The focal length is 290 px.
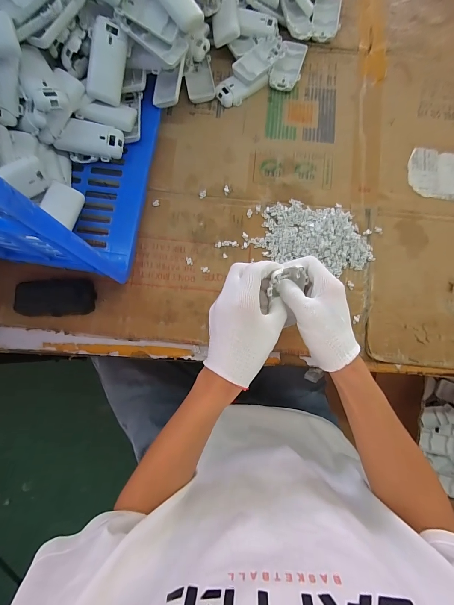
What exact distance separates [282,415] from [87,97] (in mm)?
566

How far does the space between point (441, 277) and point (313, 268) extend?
0.824 ft

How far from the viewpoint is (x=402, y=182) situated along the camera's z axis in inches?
18.06

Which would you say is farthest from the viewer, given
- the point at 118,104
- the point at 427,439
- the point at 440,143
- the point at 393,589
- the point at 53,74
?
the point at 427,439

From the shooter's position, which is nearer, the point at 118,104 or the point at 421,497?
the point at 421,497

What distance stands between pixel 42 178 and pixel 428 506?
606 millimetres

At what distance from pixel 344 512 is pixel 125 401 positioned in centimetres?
40.1

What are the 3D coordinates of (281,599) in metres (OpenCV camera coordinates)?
(0.041, 0.223, 0.216)

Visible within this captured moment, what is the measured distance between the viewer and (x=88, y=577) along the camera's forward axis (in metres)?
0.238

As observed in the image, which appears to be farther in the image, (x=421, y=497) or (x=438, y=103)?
(x=438, y=103)

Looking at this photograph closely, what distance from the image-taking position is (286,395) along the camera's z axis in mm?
553

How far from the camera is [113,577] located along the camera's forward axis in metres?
0.238

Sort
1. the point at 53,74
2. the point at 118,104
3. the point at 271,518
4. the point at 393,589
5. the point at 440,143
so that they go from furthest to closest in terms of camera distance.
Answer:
1. the point at 440,143
2. the point at 118,104
3. the point at 53,74
4. the point at 271,518
5. the point at 393,589

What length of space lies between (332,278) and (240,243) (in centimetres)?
17.1

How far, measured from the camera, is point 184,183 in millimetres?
458

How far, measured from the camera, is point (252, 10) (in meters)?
0.466

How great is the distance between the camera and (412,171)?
0.460 meters

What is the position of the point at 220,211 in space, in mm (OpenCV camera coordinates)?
(-10, -143, 452)

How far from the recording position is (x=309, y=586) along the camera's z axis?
0.736 feet

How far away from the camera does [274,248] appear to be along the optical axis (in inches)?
17.37

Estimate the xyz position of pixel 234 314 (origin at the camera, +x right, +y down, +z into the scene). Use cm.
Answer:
(0.7, 1.2, 29.3)

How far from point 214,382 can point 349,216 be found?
0.329 meters

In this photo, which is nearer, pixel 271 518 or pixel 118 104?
pixel 271 518
